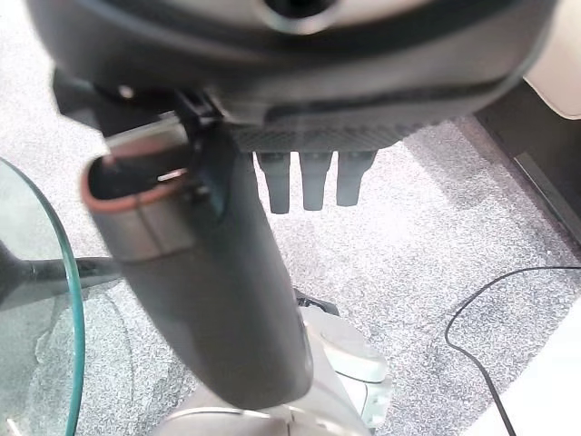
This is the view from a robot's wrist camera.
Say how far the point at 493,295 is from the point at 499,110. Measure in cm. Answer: 39.2 cm
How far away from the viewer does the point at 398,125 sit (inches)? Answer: 2.5 in
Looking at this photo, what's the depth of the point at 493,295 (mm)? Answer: 563 mm
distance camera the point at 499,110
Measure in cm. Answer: 58.3 cm
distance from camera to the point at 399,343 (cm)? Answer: 55.4 cm
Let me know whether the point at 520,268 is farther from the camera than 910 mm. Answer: nope
